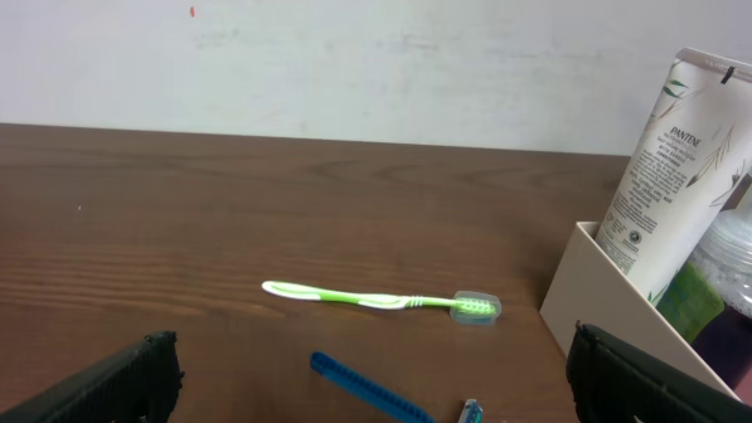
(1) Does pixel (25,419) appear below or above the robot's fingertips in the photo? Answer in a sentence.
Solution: In the photo, pixel (25,419) is below the robot's fingertips.
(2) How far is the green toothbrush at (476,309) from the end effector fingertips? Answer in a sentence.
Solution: The green toothbrush lies roughly 0.240 m from the fingertips.
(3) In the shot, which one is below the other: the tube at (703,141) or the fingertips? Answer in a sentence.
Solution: In the shot, the fingertips are below the tube at (703,141).
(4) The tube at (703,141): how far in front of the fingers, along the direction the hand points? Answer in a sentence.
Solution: Only counting the approach direction, the tube is forward of the fingertip plane by 0.137 m.
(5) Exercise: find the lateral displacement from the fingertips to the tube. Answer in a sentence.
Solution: The left/right displacement of the tube relative to the tool tip is 0.179 m to the right.
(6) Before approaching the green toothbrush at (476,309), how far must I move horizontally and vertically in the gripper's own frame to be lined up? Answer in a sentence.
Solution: To line the gripper up with the green toothbrush at (476,309) in its own frame, it should move 0.086 m to the right and 0.138 m down.
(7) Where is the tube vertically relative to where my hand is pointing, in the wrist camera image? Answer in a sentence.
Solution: Seen from the wrist camera, the tube sits off the gripper axis vertically, at 0.008 m up.
